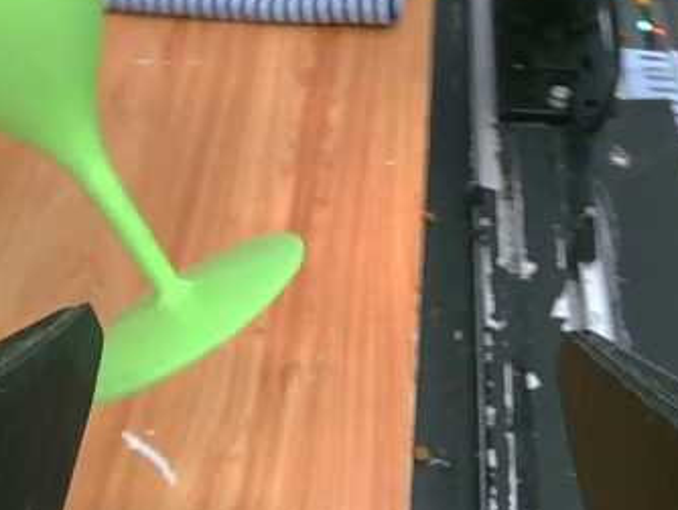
the spot at pixel (386,137) depth (from camera): 0.45 m
the spot at pixel (145,354) depth (from camera): 0.18 m
depth at the spot at pixel (380,275): 0.40 m
